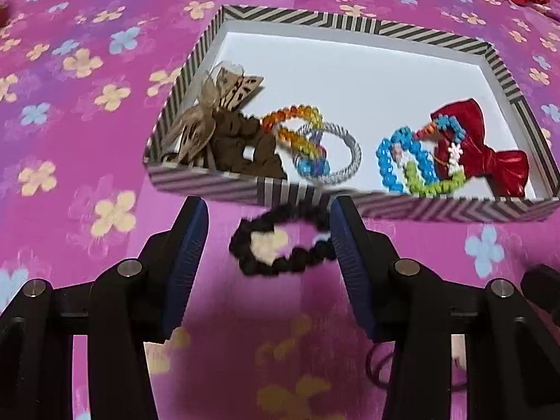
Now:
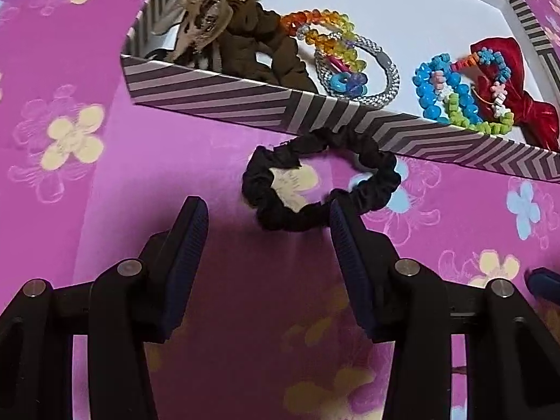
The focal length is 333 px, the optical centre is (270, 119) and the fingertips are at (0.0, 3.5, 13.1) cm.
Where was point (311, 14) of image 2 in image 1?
[289, 110]
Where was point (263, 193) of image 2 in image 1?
[244, 252]
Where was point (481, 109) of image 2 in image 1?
[439, 170]
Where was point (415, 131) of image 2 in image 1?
[358, 200]
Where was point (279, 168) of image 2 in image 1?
[259, 232]
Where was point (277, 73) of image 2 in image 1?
[257, 164]
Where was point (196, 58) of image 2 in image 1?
[192, 161]
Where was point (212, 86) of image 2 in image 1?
[207, 178]
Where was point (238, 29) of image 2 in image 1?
[225, 134]
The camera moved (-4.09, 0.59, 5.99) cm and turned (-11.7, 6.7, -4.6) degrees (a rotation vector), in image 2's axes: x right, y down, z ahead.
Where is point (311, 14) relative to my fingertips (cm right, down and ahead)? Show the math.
Same point in image 1: (289, 110)
Lens distortion: small
With the camera's turn undone = (289, 110) rotated by (11.7, -6.7, 4.6) degrees = (253, 41)
Disparity in x = 253 - 311 = -58 px
Pixels from centre = 253 - 270 = -17 px
Depth = (focal length · move right - pixels from centre · move ahead) / disparity = (333 · (-4.09) - (-17) · 5.99) / (-58) = (-1361.97 - (-101.83)) / (-58) = -1260.14 / (-58) = 21.7 cm
Right of the camera ≈ 2.8 cm
Down from the camera ≈ -7.1 cm
From the fingertips = (right, down, depth) - fingertips = (2.8, -7.1, 21.7) - (0.0, 3.5, 13.1) = (2.8, -10.6, 8.6) cm
If I closed now, would that point be between the fingertips? no
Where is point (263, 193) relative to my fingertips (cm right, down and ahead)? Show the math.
Same point in image 1: (244, 252)
Lens distortion: small
With the camera's turn undone = (244, 252) rotated by (11.7, -6.7, 4.6) degrees = (199, 176)
Disparity in x = 199 - 263 = -64 px
Pixels from centre = 199 - 270 = -71 px
Depth = (focal length · move right - pixels from centre · move ahead) / disparity = (333 · (-4.09) - (-71) · 5.99) / (-64) = (-1361.97 - (-425.29)) / (-64) = -936.68 / (-64) = 14.6 cm
Right of the camera = (x - centre x) · depth / focal length = (263 - 270) · 14.6 / 333 = -0.3 cm
Down from the camera = (y - centre y) · depth / focal length = (193 - 119) · 14.6 / 333 = 3.2 cm
From the fingertips = (right, down, depth) - fingertips = (-0.3, 3.2, 14.6) - (0.0, 3.5, 13.1) = (-0.3, -0.3, 1.5) cm
If I closed now, would that point be between the fingertips? no
